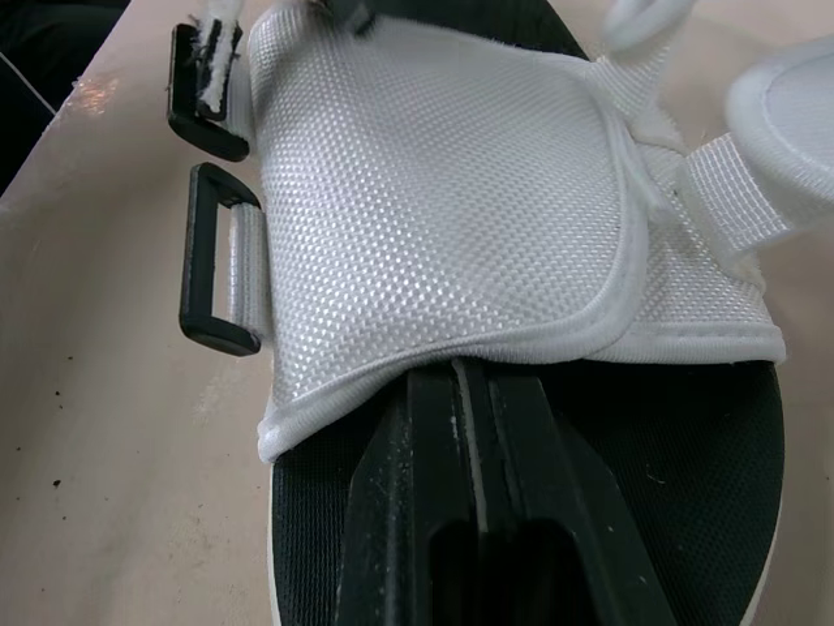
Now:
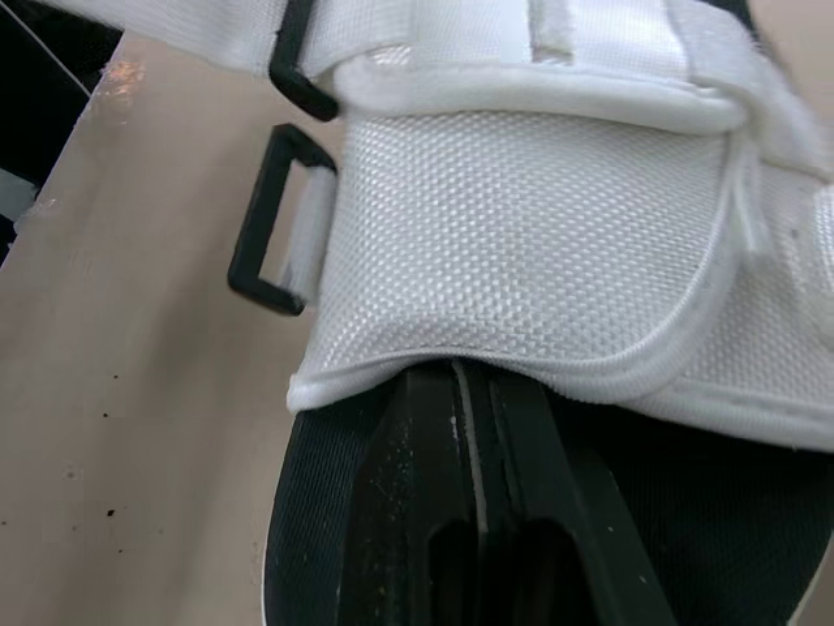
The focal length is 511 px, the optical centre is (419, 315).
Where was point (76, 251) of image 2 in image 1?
[41, 247]
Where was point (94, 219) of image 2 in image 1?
[61, 218]
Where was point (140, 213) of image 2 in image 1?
[107, 213]
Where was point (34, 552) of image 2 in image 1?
out of view
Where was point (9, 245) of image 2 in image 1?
out of view
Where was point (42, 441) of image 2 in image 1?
out of view
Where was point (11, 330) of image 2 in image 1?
out of view
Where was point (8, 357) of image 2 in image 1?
out of view
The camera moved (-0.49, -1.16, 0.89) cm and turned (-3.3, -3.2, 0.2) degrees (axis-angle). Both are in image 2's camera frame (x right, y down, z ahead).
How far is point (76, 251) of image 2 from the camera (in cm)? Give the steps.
Same point in image 1: (41, 247)
Lens distortion: small
With the camera's turn undone = (41, 247) rotated by (3.3, 3.2, -0.2) degrees = (80, 221)
Shift in y = 221 - 251 = -30 px
Pixels from centre = 221 - 315 = -94 px
Depth = (focal length · move down - pixels from centre · move ahead) / shift = (511 · (-1.16) - (-94) · 0.89) / (-30) = (-592.76 - (-83.66)) / (-30) = -509.1 / (-30) = 17.0 cm
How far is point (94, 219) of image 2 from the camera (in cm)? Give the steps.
Same point in image 1: (61, 218)
Lens distortion: small
With the camera's turn undone = (61, 218) rotated by (3.3, 3.2, -0.2) degrees = (98, 192)
Shift in y = 192 - 219 = -27 px
Pixels from centre = 192 - 315 = -123 px
Depth = (focal length · move down - pixels from centre · move ahead) / shift = (511 · (-1.16) - (-123) · 0.89) / (-27) = (-592.76 - (-109.47)) / (-27) = -483.29 / (-27) = 17.9 cm
